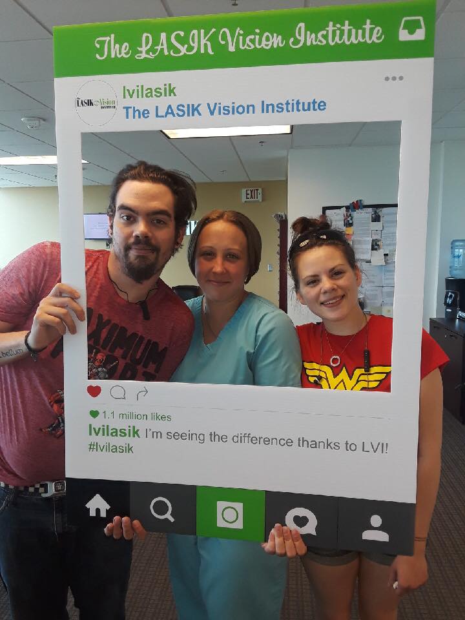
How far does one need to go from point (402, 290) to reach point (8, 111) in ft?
13.6

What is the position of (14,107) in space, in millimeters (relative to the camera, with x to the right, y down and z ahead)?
(-1874, -1740, 3668)

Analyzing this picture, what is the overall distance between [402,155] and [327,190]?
4.05 meters

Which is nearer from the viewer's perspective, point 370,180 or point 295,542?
point 295,542

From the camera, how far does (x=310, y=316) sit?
3.29 feet

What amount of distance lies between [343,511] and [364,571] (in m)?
0.45

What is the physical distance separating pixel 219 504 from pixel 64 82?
894 millimetres

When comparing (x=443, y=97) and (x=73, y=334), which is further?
(x=443, y=97)

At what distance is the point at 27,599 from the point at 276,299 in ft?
3.51

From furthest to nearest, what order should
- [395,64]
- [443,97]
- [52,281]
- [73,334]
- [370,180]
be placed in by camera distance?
[443,97]
[370,180]
[52,281]
[73,334]
[395,64]

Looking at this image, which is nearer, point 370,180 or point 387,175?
point 387,175

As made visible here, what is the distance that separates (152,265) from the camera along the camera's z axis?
0.91m

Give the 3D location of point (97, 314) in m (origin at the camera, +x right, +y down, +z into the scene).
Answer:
(-0.29, 0.01, 0.90)

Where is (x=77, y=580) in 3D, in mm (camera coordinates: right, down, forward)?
(-434, 758, 1197)

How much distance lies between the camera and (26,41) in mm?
2566

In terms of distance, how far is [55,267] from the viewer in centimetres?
106

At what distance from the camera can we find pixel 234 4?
2246 millimetres

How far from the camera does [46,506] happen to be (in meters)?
1.13

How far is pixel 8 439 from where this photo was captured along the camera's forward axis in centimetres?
112

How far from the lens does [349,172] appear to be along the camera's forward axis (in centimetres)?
439

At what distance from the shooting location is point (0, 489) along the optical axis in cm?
116

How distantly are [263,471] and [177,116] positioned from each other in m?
0.71

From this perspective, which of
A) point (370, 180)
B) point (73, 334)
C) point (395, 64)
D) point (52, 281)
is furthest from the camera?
point (370, 180)
